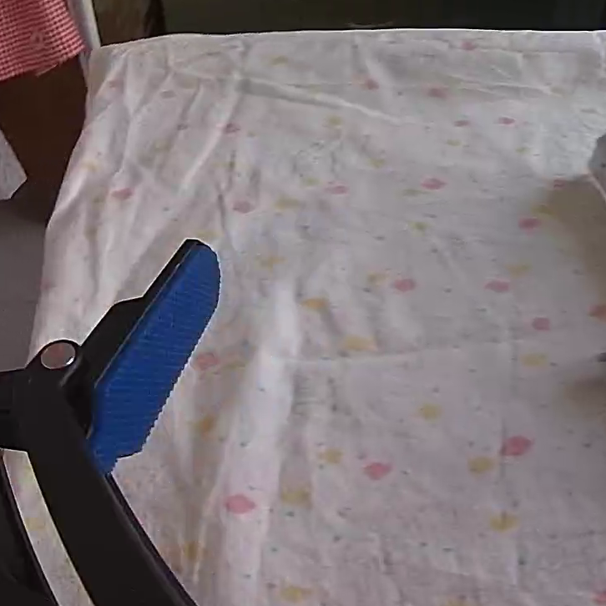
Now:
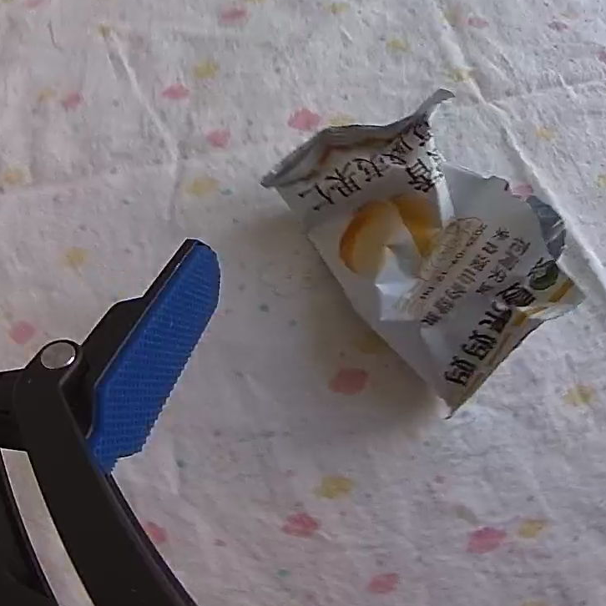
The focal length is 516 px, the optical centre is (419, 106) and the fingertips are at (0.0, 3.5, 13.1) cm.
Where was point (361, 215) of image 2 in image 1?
out of view
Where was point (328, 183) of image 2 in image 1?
out of view
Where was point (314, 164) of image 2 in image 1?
out of view
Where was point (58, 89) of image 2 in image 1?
[388, 274]
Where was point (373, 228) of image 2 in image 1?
out of view
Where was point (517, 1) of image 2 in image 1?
out of view
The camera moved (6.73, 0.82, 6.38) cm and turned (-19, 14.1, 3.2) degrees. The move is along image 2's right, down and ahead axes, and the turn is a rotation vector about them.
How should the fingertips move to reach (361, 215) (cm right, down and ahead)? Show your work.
Match in image 1: out of view, so can't triangulate
Depth by eye ~ 13.9 cm
Right of the camera = (x - centre x) * depth / focal length = (361 - 419) * 13.9 / 516 = -1.6 cm
Down from the camera = (y - centre y) * depth / focal length = (215 - 106) * 13.9 / 516 = 2.9 cm
Offset = (right, down, depth) - fingertips = (-1.6, 2.9, 13.9) - (0.0, 3.5, 13.1) = (-1.6, -0.6, 0.8) cm
Is that point where the fingertips would close? maybe
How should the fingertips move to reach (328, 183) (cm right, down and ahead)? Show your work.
Match in image 1: out of view, so can't triangulate
Depth by eye ~ 13.9 cm
Right of the camera = (x - centre x) * depth / focal length = (328 - 419) * 13.9 / 516 = -2.5 cm
Down from the camera = (y - centre y) * depth / focal length = (183 - 106) * 13.9 / 516 = 2.1 cm
Offset = (right, down, depth) - fingertips = (-2.5, 2.1, 13.9) - (0.0, 3.5, 13.1) = (-2.5, -1.4, 0.8) cm
Is that point where the fingertips would close? maybe
